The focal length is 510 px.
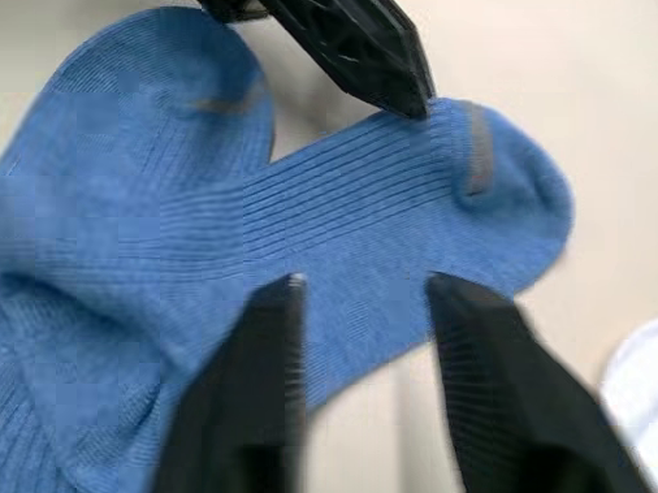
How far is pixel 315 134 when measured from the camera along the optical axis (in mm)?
199

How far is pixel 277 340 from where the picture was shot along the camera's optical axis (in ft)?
0.24

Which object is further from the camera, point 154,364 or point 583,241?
point 583,241

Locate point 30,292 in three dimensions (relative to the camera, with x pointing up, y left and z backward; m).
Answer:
(-0.012, 0.078, -0.131)

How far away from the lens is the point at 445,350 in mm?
88

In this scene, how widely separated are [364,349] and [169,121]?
0.10m

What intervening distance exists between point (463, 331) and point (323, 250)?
88 mm

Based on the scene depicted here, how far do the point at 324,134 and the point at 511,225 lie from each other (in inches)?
3.09

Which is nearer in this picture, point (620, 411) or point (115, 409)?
point (115, 409)

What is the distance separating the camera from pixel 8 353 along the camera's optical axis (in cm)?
12.3

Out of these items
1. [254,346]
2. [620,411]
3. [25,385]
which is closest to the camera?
[254,346]

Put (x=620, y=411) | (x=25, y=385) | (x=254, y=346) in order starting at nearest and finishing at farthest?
(x=254, y=346) → (x=25, y=385) → (x=620, y=411)

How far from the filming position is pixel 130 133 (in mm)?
172

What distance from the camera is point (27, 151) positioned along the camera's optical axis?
156 millimetres

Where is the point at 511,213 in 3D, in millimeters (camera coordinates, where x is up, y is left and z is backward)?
(12, -67, -186)

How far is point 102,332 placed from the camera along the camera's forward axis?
130mm

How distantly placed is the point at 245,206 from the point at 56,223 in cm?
5.4

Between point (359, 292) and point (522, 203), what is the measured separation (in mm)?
74

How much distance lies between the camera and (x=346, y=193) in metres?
0.17

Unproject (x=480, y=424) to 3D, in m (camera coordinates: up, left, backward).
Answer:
(-0.025, -0.021, -0.072)

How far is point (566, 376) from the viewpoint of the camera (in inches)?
2.69

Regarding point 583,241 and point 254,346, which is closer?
point 254,346

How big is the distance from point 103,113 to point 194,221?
2.24 inches
